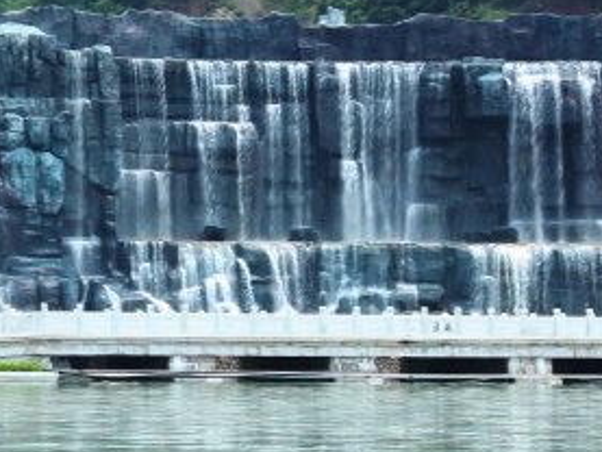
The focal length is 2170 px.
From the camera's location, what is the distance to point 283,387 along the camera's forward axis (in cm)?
5620

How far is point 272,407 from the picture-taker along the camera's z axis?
44585 mm

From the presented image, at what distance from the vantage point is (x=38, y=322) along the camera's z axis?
62.7m

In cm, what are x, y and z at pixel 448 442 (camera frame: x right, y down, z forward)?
(224, 331, 3349)

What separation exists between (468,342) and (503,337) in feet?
3.38

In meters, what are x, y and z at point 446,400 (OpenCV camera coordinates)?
(3.27, 3.95, 49.46)

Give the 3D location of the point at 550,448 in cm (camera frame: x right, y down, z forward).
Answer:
(365, 327, 3227)

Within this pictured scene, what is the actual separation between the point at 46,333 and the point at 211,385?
24.2 feet

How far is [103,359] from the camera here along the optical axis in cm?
6555

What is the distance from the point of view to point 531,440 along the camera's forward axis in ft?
113

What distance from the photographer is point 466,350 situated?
2538 inches

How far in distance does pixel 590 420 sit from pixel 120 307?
4014 centimetres

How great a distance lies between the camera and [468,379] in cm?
6441

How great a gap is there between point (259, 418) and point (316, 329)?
2426 cm

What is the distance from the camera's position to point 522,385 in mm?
59971

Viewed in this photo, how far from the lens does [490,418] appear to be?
135ft
